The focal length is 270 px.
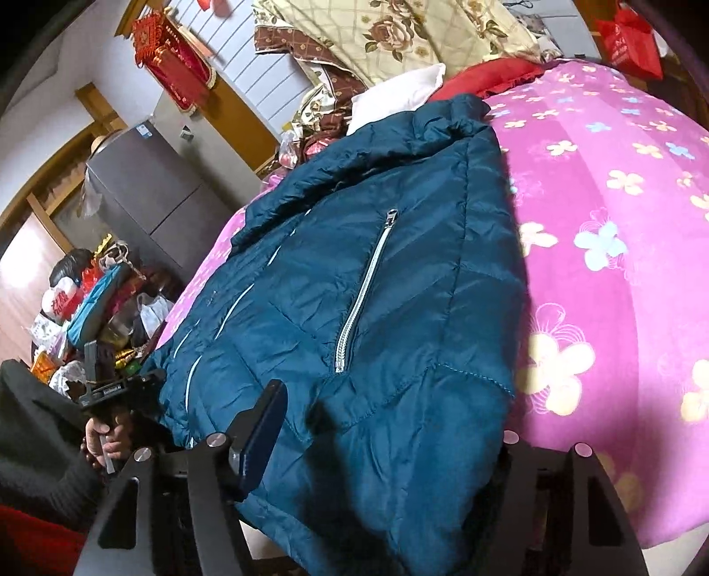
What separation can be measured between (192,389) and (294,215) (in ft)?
1.019

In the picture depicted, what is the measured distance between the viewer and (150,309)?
121.1cm

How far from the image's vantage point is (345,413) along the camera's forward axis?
11.6 cm

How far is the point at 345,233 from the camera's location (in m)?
0.243

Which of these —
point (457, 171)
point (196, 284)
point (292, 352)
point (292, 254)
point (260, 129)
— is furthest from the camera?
point (260, 129)

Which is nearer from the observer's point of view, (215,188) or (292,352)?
(292,352)

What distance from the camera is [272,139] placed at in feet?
4.353

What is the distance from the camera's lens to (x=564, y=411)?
3.24 inches

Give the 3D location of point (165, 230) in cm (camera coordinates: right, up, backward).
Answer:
(-111.7, 49.2, -125.1)

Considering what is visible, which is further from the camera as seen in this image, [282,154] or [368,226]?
[282,154]

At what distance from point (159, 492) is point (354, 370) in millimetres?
100

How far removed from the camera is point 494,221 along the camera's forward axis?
0.142 meters

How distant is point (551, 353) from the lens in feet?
0.330

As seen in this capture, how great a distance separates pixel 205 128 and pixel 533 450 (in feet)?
7.035

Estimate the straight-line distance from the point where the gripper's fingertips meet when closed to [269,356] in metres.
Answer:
0.082

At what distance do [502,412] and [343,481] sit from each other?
0.066m

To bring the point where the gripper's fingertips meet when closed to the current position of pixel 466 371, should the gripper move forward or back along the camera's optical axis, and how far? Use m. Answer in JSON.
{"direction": "back", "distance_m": 0.039}

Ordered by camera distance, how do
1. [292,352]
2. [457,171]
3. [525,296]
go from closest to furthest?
1. [525,296]
2. [292,352]
3. [457,171]

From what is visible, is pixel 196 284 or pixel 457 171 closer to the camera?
pixel 457 171

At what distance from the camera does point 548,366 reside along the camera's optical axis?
0.322 ft

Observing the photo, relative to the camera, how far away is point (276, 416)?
0.309 ft

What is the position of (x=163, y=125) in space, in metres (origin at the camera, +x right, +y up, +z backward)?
(-1.516, 1.488, -1.343)

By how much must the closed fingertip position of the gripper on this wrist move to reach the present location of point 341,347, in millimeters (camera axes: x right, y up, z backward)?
(-10, 18, -27)

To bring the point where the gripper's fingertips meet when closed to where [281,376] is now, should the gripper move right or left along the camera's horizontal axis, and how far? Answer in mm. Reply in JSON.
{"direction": "left", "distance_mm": 48}

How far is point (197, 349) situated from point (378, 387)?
0.256 meters

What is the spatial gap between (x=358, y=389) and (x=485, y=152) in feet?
0.752

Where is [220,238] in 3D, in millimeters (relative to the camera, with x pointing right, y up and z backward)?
(-559, 311, -989)
